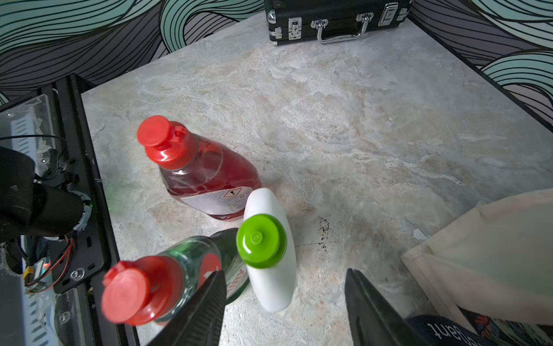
the red bottle at (210, 178) offset from fingertips along pointing direction: 0.08 m.
finger-to-white bottle at (263, 237) gap: 0.02 m.
Camera frame vertical offset sign from the gripper's centerline for the red bottle at (210, 178): Up.
the red bottle at (210, 178) lateral side relative to the gripper: Left.
